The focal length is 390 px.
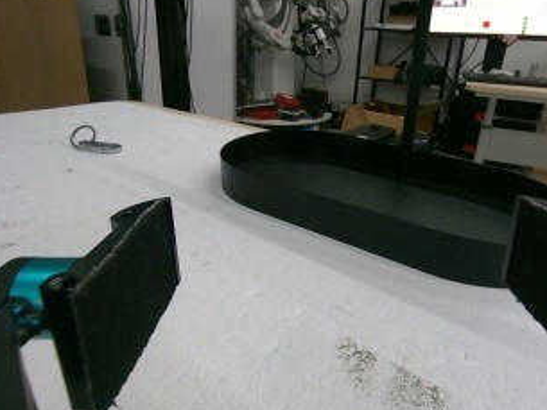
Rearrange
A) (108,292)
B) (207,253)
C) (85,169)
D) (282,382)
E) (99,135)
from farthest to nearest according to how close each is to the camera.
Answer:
(99,135), (85,169), (207,253), (282,382), (108,292)

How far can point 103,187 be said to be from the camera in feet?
1.146

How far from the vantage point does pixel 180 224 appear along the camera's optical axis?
0.289 m

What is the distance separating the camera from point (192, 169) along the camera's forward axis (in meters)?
0.397

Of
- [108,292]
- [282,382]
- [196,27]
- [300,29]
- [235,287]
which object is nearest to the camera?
[108,292]

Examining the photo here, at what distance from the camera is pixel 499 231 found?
0.931ft

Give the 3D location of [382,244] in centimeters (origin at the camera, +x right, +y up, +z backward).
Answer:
(7.0, -2.5, -24.6)

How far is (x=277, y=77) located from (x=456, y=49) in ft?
4.678

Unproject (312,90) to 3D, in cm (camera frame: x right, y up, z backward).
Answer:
(35.6, 102.4, -345.2)

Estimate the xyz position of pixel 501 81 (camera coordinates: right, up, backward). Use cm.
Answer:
(81.5, 44.3, -133.2)

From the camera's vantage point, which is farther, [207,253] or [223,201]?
[223,201]

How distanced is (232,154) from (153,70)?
1.333 meters

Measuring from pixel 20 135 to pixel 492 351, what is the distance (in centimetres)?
54.9

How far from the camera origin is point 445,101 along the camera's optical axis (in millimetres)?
2588

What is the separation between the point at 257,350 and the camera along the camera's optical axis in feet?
0.582

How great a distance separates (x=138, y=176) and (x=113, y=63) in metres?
2.197

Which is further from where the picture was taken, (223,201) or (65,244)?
(223,201)

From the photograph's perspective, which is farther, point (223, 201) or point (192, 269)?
point (223, 201)

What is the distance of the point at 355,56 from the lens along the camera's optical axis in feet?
10.955

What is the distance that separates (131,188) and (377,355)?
0.843 feet

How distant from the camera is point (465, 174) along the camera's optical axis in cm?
34.4

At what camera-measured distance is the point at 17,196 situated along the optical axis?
330mm

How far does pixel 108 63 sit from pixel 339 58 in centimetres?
196.4
